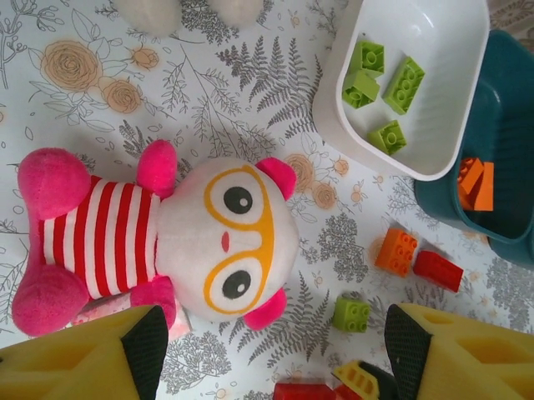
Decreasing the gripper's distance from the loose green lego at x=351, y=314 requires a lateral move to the right.
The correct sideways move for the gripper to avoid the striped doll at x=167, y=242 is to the right.
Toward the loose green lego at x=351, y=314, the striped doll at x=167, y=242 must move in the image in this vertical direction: down.
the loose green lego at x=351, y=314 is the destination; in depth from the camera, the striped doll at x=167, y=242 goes farther
